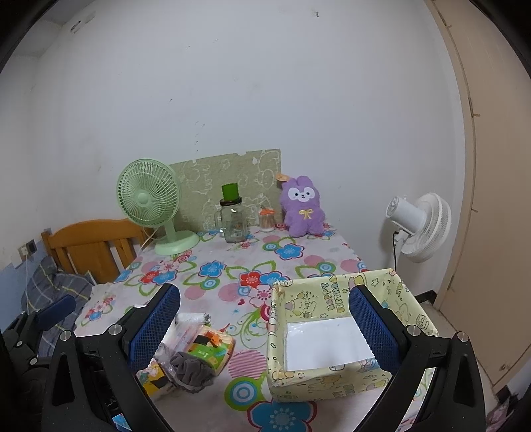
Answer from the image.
checking depth order, the purple plush or the yellow cartoon-print box nearer the camera?
the yellow cartoon-print box
What's the grasp width for the purple plush? A rough figure will do. Don't use digits.
twelve centimetres
